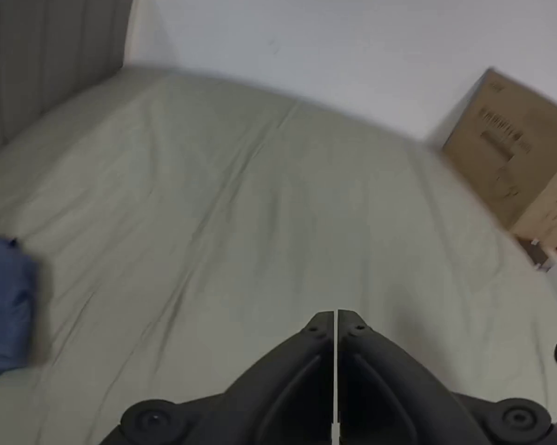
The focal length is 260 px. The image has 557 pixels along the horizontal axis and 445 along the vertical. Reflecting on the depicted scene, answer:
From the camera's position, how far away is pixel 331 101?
99.7cm

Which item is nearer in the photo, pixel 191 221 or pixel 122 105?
pixel 191 221

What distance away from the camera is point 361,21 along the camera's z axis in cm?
75.2

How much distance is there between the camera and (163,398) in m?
0.21

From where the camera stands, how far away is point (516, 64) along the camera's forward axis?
731 millimetres

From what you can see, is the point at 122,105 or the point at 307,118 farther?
the point at 307,118

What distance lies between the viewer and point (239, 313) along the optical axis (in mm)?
302

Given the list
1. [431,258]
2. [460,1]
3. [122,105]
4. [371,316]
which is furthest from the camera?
[460,1]

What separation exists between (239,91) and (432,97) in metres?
0.83

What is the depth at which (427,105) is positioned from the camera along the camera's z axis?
96.7 cm

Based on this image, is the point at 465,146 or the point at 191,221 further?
the point at 465,146

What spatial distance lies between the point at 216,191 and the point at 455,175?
939 mm

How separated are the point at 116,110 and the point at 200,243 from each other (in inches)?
16.85

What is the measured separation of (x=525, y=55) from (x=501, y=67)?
174 millimetres

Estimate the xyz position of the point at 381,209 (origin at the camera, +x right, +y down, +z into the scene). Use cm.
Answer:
(22.0, -2.6, 53.8)

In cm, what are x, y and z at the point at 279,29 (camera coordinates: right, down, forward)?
(-2.9, -69.9, 80.1)

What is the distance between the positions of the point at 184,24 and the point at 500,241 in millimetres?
1349

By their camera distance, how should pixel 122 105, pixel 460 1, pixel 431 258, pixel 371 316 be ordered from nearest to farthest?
1. pixel 371 316
2. pixel 431 258
3. pixel 122 105
4. pixel 460 1

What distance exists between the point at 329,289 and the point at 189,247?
0.20 m

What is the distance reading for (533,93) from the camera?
1.905 ft

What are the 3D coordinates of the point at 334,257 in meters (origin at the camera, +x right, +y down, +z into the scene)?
(0.085, 0.055, 0.404)

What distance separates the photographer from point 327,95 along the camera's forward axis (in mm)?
981

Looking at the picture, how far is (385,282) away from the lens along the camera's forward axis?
393mm
